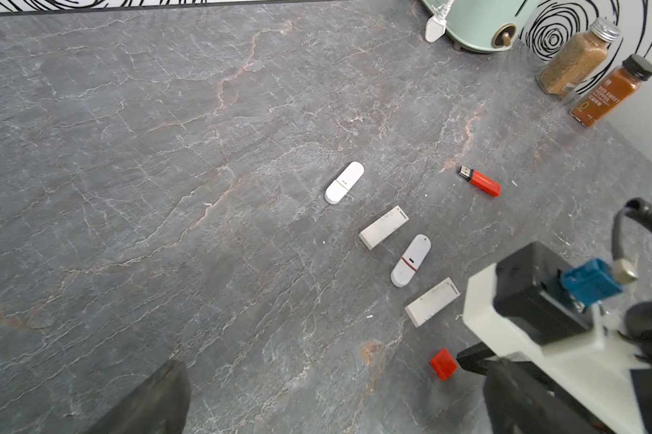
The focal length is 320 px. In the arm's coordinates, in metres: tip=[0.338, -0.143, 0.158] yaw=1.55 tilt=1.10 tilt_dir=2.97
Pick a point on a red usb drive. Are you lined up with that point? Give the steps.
Red usb drive: at (481, 182)
Going straight down, the gripper lands at: (271, 406)
Error right in the image ~ 0.226 m
Error up in the image ~ 0.219 m
Image right, in the arm's axes = (cos(yaw), sin(yaw)) = (cos(1.55), sin(1.55)) = (0.021, 1.000)
Image up, in the arm's axes = (-sin(yaw), cos(yaw)) = (-1.000, 0.021)
Move = error right * image right + error up * image up = 0.226 * (0.021, 1.000) + 0.219 * (-1.000, 0.021) = (-0.214, 0.231) m
Target = tip + move = (0.338, -0.143) + (-0.214, 0.231) = (0.124, 0.088) m
Length of the move = sqrt((-0.214)**2 + 0.231**2) = 0.315 m
Lined up (within 0.02 m)? 0.315 >= 0.02, so no
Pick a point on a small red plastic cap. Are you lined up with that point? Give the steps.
Small red plastic cap: at (443, 362)
Going straight down, the gripper lands at: (271, 406)
Error right in the image ~ 0.136 m
Error up in the image ~ 0.030 m
Image right, in the arm's axes = (cos(yaw), sin(yaw)) = (cos(1.55), sin(1.55)) = (0.021, 1.000)
Image up, in the arm's axes = (-sin(yaw), cos(yaw)) = (-1.000, 0.021)
Move = error right * image right + error up * image up = 0.136 * (0.021, 1.000) + 0.030 * (-1.000, 0.021) = (-0.027, 0.137) m
Target = tip + move = (0.338, -0.143) + (-0.027, 0.137) = (0.311, -0.006) m
Length of the move = sqrt((-0.027)**2 + 0.137**2) = 0.140 m
Lined up (within 0.02 m)? 0.140 >= 0.02, so no
